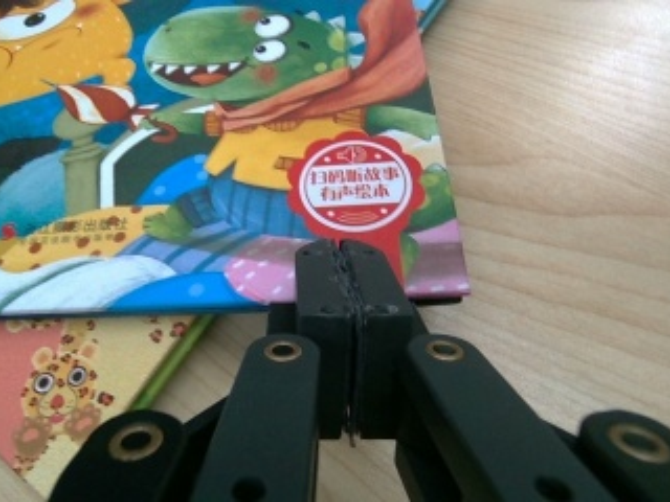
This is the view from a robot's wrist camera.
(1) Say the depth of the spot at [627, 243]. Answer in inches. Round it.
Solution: 6 inches
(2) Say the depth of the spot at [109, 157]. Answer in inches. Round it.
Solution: 5 inches
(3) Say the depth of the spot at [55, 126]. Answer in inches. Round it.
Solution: 6 inches
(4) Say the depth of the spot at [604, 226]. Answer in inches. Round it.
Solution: 6 inches
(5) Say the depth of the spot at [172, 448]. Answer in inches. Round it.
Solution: 2 inches
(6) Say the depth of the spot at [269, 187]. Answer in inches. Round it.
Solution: 5 inches
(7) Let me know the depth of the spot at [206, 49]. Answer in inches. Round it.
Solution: 6 inches
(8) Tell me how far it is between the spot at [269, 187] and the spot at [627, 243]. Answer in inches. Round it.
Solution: 4 inches
